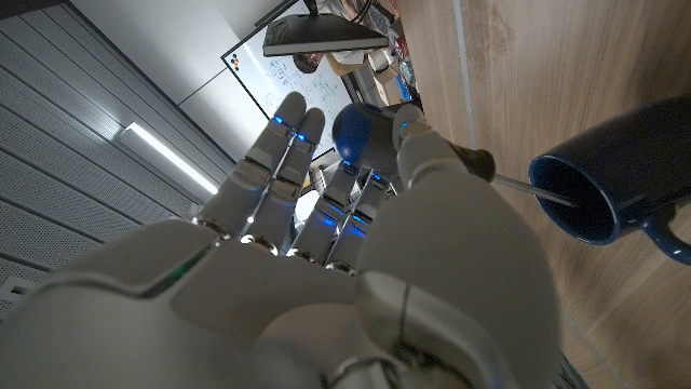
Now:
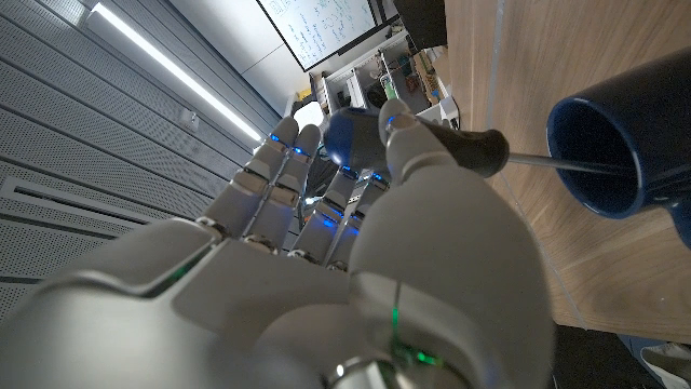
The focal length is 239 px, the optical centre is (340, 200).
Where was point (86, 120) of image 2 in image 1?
[101, 217]
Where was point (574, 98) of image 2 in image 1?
[544, 156]
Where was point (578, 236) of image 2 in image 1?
[590, 289]
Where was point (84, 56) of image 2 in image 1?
[112, 164]
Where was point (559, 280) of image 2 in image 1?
[590, 346]
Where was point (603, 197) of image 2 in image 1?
[590, 228]
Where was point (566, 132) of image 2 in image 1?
[544, 182]
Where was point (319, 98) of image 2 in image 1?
[317, 187]
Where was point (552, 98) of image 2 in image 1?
[526, 167]
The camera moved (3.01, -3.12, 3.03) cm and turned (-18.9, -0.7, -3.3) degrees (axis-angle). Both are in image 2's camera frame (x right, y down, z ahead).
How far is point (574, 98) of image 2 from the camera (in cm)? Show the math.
Same point in image 1: (544, 156)
Lens distortion: small, but non-square pixels can throw off triangulation
Estimated depth ≈ 15.3 cm
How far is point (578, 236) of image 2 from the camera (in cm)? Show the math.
Same point in image 1: (590, 289)
Lens distortion: small, but non-square pixels can throw off triangulation
Estimated depth ≈ 41.0 cm
